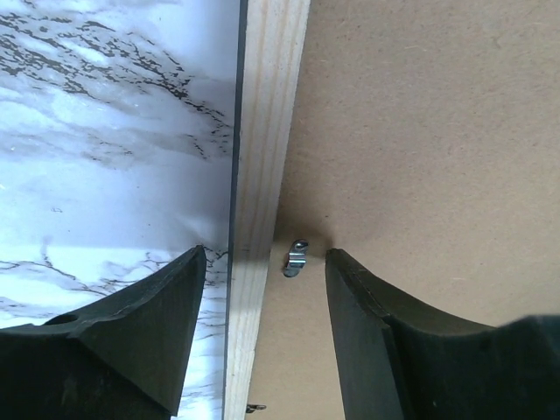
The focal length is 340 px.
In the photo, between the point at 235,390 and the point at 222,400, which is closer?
the point at 235,390

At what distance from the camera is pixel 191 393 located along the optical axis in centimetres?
25.1

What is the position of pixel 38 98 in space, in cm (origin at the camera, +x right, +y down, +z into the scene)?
(-7.4, -3.5, 10.2)

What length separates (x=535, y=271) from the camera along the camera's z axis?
0.661 ft

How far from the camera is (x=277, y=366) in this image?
233 mm

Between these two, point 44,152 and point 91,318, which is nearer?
point 91,318

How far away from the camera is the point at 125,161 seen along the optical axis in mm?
121

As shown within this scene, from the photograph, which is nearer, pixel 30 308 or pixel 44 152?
pixel 44 152

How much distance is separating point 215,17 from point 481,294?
20.7 centimetres

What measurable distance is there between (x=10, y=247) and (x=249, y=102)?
11.7 centimetres

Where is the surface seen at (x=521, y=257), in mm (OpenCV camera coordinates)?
(134, 24, 190)

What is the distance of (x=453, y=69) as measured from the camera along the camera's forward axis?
0.11 meters

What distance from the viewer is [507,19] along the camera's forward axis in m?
0.10

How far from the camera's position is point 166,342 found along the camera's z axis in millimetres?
98

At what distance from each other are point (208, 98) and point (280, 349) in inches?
6.57

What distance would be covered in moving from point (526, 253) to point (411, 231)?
8.0cm

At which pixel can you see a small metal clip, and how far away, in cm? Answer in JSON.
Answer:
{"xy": [297, 258], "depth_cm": 16.4}

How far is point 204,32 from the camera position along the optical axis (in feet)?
0.32
